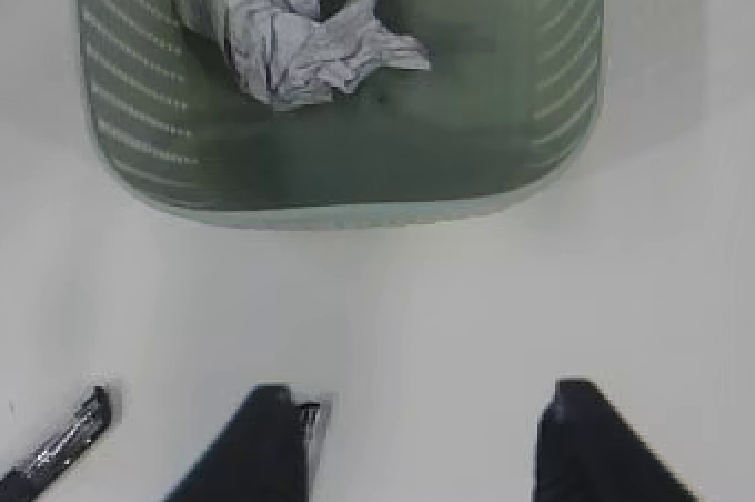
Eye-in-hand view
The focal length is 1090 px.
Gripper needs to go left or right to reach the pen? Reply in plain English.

For the pen, it's left.

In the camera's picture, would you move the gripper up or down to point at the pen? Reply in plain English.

Direction: down.

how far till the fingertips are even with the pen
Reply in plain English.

20.0 centimetres in the pointing direction.

